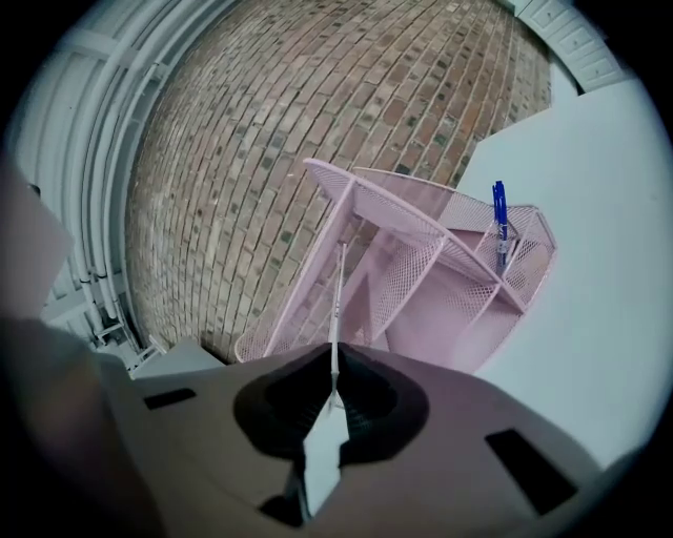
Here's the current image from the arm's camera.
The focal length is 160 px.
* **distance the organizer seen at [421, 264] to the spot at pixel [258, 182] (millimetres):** 566
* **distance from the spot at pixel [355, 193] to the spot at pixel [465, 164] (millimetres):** 552
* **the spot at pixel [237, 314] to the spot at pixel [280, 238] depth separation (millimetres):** 121
